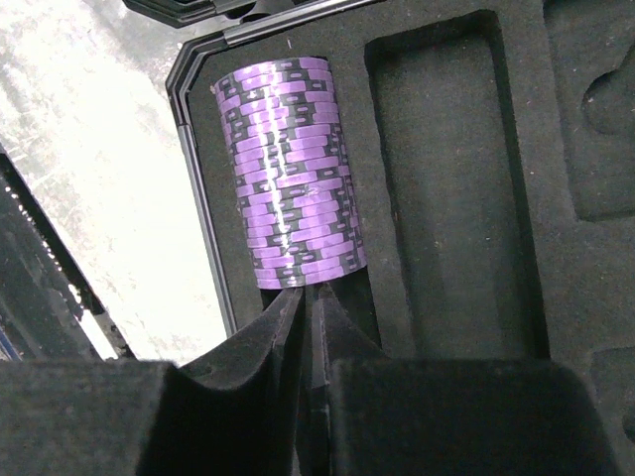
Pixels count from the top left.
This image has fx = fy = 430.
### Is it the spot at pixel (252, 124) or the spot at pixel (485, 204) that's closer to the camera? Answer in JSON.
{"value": "spot at pixel (252, 124)"}

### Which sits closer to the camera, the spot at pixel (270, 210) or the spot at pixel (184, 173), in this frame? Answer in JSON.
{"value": "spot at pixel (270, 210)"}

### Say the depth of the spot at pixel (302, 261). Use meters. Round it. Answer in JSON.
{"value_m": 0.13}

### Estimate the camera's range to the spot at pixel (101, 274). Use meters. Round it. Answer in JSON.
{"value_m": 0.23}

